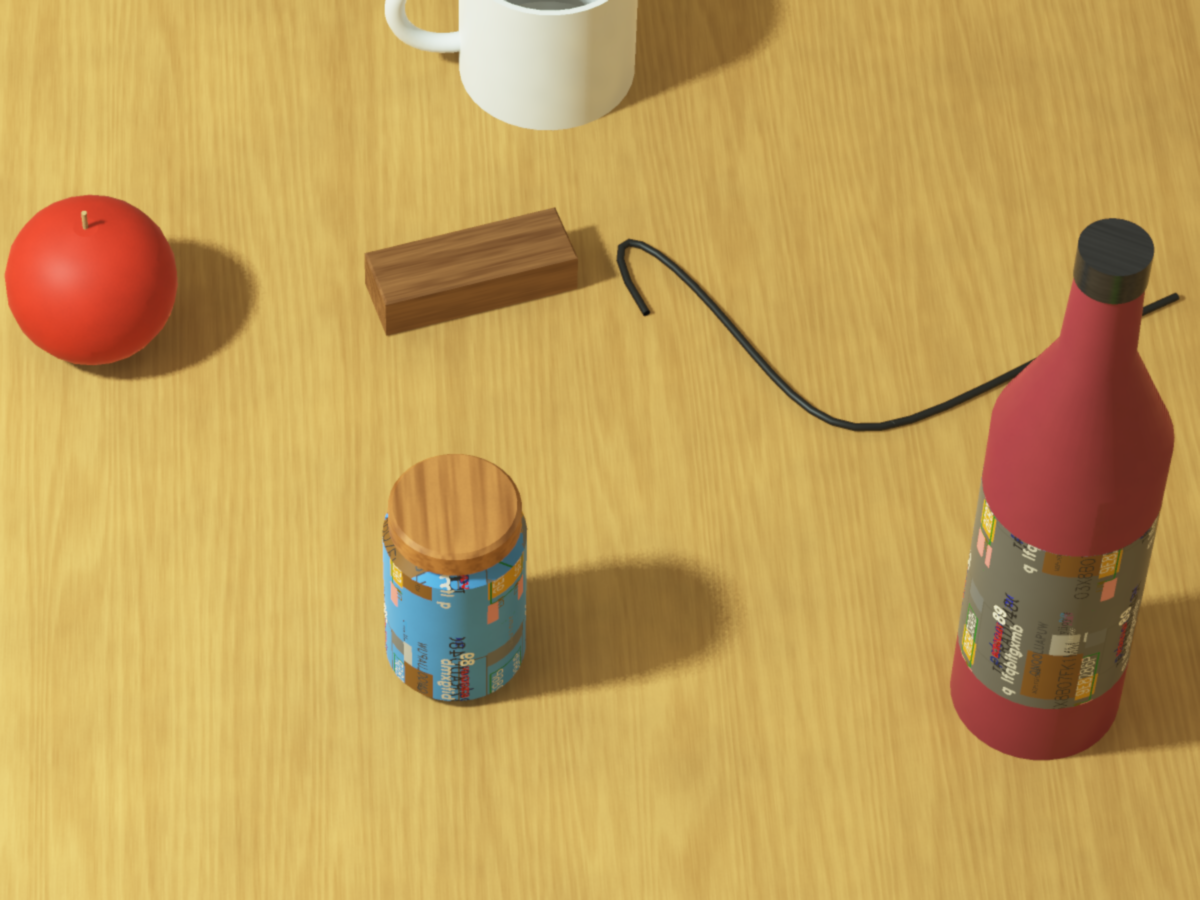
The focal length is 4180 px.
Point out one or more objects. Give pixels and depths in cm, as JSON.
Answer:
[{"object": "block", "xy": [471, 271], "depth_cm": 197.9}, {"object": "jar", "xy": [455, 577], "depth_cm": 178.3}]

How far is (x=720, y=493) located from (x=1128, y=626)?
22.9 cm

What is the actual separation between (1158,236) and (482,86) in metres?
0.340

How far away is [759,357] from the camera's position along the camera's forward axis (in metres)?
1.977

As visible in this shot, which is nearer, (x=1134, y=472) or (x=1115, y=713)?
(x=1134, y=472)

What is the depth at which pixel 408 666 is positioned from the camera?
72.45 inches

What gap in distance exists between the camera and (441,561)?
5.814 feet

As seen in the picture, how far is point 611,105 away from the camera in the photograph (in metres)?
2.076

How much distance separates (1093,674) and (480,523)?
27.2 cm

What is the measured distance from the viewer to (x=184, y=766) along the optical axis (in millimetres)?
1830

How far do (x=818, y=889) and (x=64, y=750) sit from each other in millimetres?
336

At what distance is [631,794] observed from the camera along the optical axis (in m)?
1.827

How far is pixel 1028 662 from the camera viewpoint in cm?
178.8

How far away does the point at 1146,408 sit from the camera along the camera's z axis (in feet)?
5.544

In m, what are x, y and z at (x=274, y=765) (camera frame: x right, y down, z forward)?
(-0.143, 0.138, 1.832)

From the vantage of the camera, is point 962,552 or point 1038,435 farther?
point 962,552

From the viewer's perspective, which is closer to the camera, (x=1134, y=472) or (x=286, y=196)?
(x=1134, y=472)

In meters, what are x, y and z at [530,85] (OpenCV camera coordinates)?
(-0.034, -0.179, 2.046)
